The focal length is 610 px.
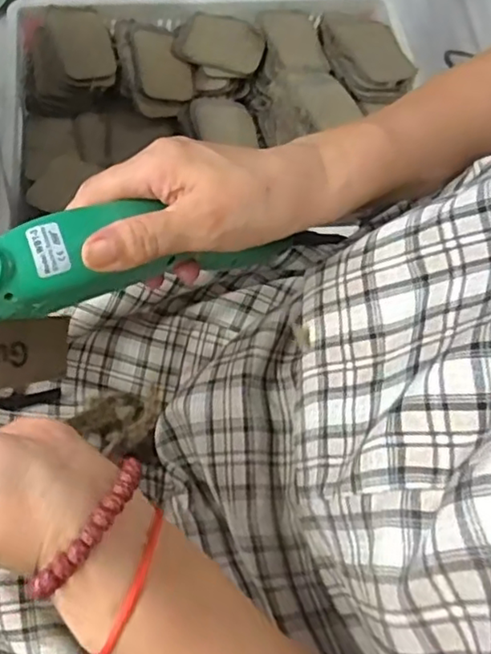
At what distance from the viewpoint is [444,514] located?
21.4 centimetres

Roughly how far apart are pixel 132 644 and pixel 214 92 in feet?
2.62

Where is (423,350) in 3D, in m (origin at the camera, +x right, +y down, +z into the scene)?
(0.065, 0.005, 0.262)

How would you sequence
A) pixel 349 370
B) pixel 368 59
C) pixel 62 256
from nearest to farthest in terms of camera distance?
pixel 62 256 → pixel 349 370 → pixel 368 59

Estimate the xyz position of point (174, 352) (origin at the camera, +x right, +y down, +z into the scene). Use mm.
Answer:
(-53, 15, 450)

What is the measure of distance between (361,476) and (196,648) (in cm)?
8.6

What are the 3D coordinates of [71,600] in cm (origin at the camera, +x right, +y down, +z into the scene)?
(-6.6, 9.6, 24.3)

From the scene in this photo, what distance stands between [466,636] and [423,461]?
1.99 inches

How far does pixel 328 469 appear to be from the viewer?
0.977 ft

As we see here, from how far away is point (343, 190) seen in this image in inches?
12.00

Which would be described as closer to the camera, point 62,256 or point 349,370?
point 62,256

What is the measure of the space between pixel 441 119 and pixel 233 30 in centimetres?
70.1

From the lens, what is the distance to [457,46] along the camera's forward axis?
1.22m

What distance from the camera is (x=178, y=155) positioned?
0.28 metres

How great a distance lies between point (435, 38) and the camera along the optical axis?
121.3cm

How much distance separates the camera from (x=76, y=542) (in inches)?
9.45

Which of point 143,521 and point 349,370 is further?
point 349,370

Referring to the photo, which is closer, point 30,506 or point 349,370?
point 30,506

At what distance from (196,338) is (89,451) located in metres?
0.19

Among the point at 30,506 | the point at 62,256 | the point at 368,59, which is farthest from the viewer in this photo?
the point at 368,59

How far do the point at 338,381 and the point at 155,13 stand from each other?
0.80 metres

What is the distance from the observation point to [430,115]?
329 mm

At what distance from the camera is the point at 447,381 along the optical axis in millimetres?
241
